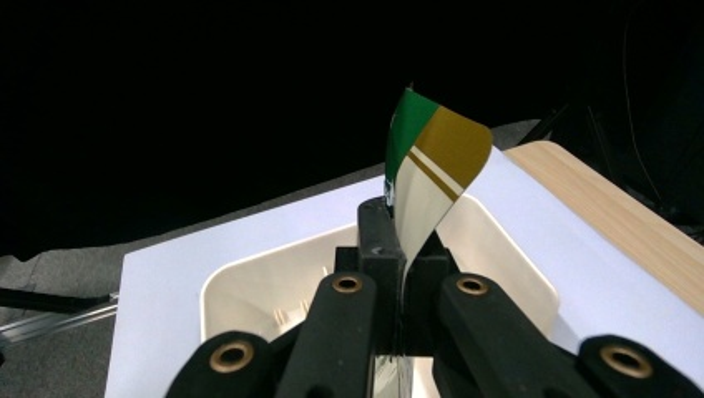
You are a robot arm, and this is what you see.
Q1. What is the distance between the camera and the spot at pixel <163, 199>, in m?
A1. Roughly 1.073 metres from the viewpoint.

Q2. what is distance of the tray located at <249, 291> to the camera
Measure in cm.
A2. The camera is 30.9 centimetres from the tray located at <249, 291>.

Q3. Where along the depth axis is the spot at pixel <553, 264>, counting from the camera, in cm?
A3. About 36.1 centimetres from the camera.

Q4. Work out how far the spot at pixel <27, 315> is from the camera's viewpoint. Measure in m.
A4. 1.208 metres or so.

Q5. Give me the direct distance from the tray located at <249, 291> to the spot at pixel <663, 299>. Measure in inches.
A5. Roughly 14.5 inches.

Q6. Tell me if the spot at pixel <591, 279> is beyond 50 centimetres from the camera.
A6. No

